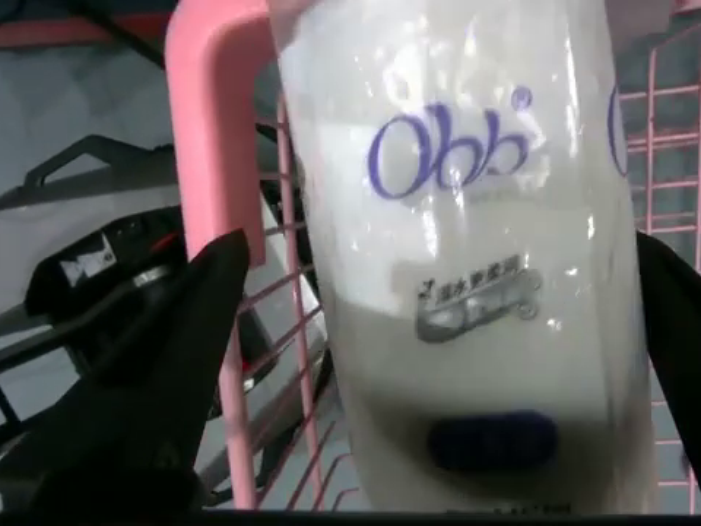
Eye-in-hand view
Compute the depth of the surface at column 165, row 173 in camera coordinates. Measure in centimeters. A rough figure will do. 67 centimeters
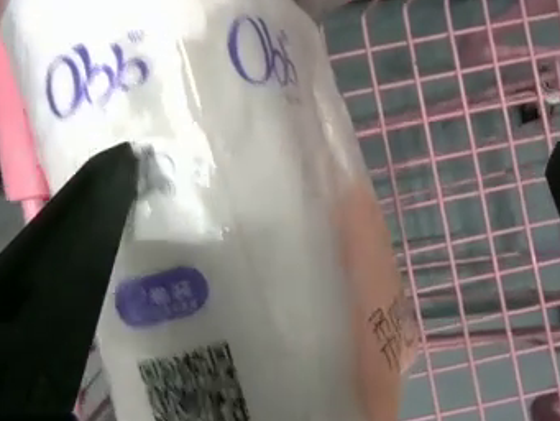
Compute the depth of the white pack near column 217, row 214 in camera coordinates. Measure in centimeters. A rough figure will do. 13 centimeters
